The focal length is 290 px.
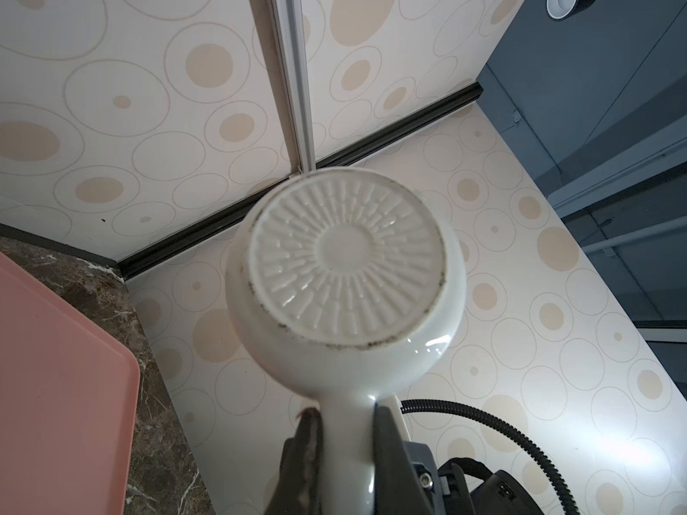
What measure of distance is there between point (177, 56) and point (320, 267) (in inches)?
14.82

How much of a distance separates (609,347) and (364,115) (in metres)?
0.74

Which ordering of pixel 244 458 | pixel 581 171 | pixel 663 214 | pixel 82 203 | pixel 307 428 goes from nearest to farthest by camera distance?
1. pixel 307 428
2. pixel 82 203
3. pixel 244 458
4. pixel 663 214
5. pixel 581 171

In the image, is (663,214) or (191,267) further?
(663,214)

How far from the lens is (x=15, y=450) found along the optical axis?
264mm

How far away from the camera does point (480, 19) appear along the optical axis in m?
0.56

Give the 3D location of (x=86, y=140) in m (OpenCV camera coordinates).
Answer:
(-0.323, -0.137, 0.366)

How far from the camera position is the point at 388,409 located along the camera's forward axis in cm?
8.3

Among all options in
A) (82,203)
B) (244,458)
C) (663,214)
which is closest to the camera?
(82,203)

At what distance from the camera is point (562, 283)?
2.243ft

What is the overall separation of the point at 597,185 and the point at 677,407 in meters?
1.95

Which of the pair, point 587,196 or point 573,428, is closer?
point 573,428

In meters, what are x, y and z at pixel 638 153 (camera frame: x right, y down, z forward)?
(1.825, -0.600, 1.784)

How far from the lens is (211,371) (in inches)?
23.79

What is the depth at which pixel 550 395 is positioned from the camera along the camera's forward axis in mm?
628

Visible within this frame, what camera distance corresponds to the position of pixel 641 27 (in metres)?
1.75

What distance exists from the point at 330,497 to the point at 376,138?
737mm

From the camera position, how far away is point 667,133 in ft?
5.33

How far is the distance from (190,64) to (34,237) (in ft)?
1.11

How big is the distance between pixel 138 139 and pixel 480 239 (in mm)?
691

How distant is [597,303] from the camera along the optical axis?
678 millimetres

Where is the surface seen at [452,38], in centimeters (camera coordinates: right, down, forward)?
(21.3, -39.9, 56.5)

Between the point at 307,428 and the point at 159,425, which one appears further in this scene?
the point at 159,425
